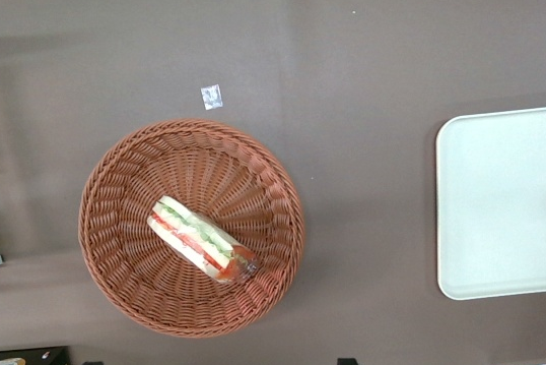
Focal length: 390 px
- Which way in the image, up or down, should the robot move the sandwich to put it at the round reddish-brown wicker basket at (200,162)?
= up
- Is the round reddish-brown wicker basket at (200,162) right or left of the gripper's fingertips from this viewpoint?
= left
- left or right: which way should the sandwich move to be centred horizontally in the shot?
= right
